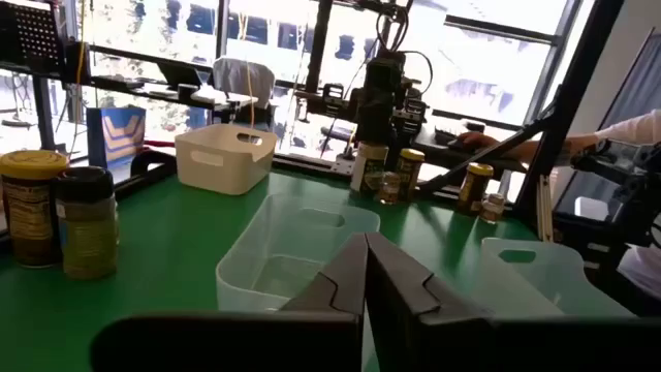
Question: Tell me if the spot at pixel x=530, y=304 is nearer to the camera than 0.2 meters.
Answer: no

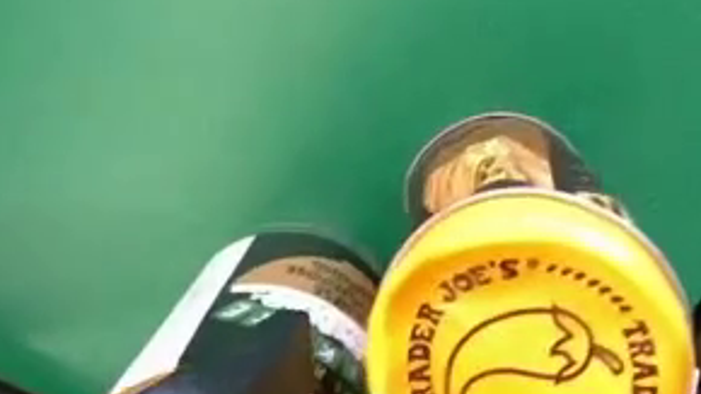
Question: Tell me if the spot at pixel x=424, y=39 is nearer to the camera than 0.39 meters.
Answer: yes

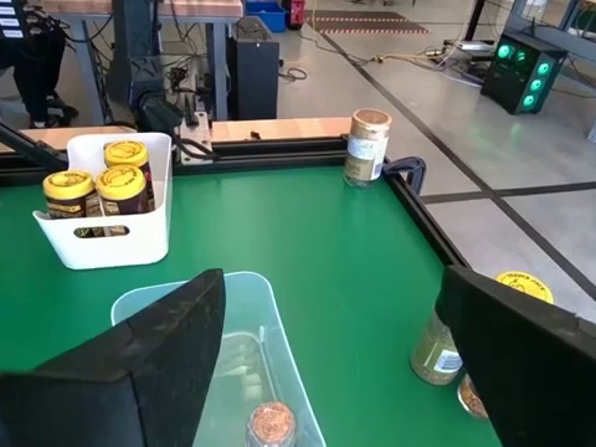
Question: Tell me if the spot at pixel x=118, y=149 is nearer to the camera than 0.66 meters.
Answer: yes

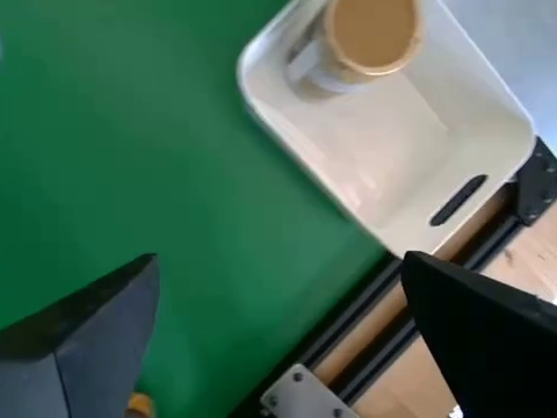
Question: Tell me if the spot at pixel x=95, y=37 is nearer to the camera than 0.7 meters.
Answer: yes

